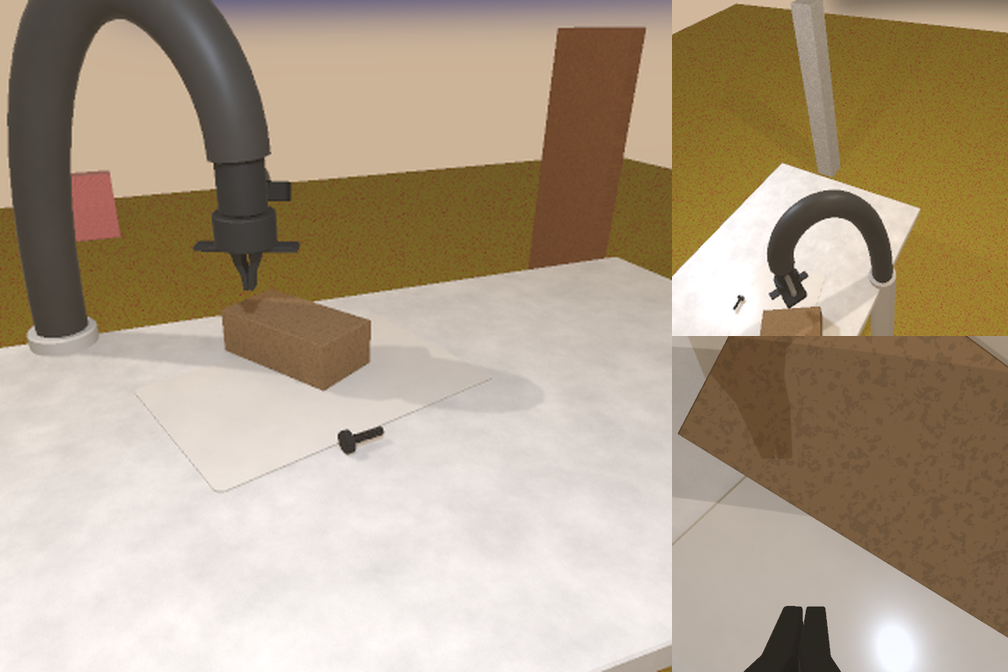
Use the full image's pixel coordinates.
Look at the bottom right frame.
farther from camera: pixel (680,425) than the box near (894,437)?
yep
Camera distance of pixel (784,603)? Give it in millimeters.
It's 219mm away.
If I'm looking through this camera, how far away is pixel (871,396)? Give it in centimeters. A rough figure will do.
Depth: 13cm.
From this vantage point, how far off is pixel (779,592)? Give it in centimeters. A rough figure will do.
That's 22cm.
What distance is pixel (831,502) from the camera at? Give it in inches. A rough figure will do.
6in.
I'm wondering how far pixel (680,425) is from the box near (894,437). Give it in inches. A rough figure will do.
Looks like 5in.
